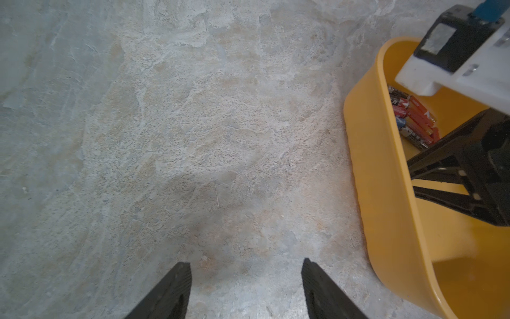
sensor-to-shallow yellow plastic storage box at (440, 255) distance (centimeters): 19.2
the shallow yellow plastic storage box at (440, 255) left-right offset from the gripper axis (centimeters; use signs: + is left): -20.6
